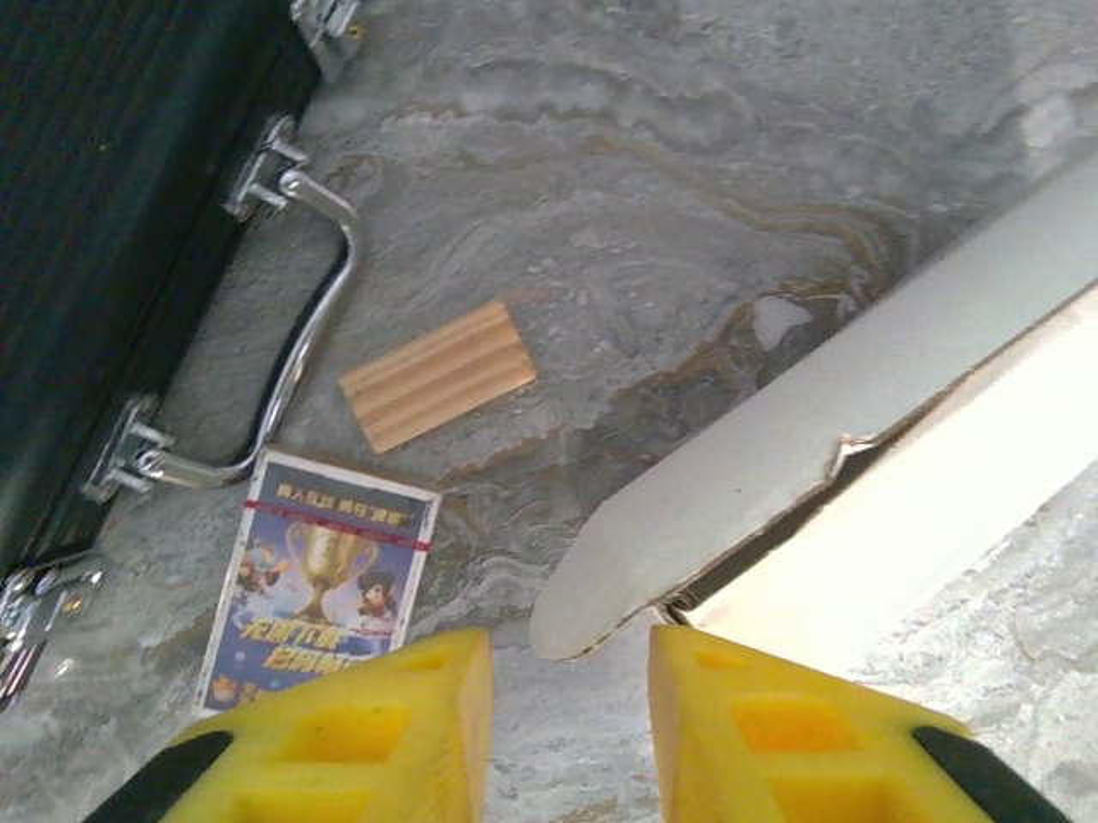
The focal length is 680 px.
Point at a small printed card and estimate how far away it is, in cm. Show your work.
Location: (333, 540)
Edge pixels: (227, 578), (406, 626)
Apparent size = sqrt((406 - 227)**2 + (626 - 578)**2) = 185 px
Physical size ~ 5.9 cm
Distance = focal length * physical size / apparent size = 680 * 5.9 / 185 = 21.7 cm
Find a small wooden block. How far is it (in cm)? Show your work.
Location: (458, 367)
Edge pixels: (358, 416), (519, 337)
Apparent size = sqrt((519 - 358)**2 + (416 - 337)**2) = 179 px
Physical size ~ 5.9 cm
Distance = focal length * physical size / apparent size = 680 * 5.9 / 179 = 22.4 cm
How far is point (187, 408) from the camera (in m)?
0.230
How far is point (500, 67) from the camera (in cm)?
24.0
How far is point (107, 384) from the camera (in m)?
0.183
